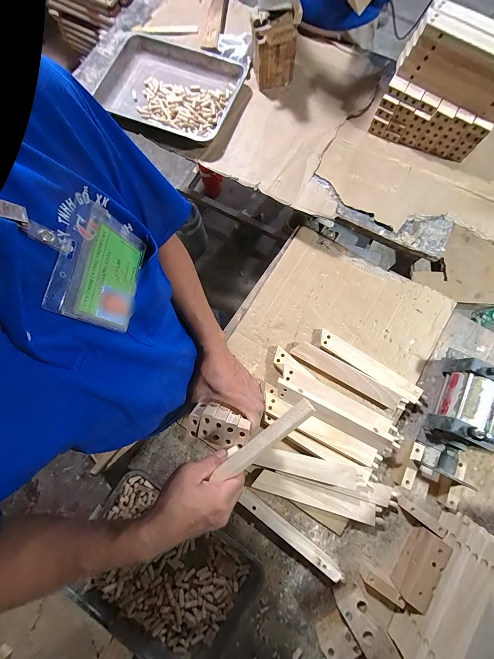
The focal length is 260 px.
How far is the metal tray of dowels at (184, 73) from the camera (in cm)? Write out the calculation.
Endpoints: (108, 69), (231, 106)
True size ≈ 38.0 cm
Apparent size = √((231 − 108)² + (106 − 69)²) = 128 px
Distance = focal length × true size ÷ apparent size = 260 × 38.0 ÷ 128 = 77.2 cm
